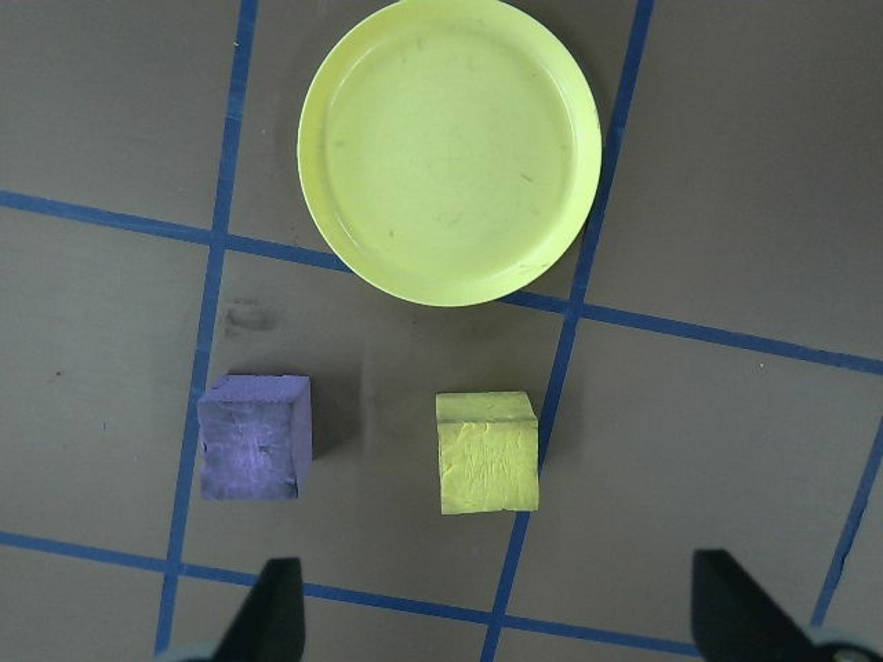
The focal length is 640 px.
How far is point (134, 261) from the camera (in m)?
0.413
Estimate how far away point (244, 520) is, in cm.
45.1
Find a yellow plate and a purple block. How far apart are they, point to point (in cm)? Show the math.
Yellow plate: pixel (449, 134), depth ≈ 40.1 cm
Purple block: pixel (255, 421), depth ≈ 37.6 cm
Offset across the image ≈ 21.0 cm
Depth offset = 40.1 − 37.6 = 2.5 cm
Distance = √(offset across the image² + depth offset²) = √(21.0² + 2.5²) = 21.1 cm
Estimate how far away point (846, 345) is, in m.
0.437
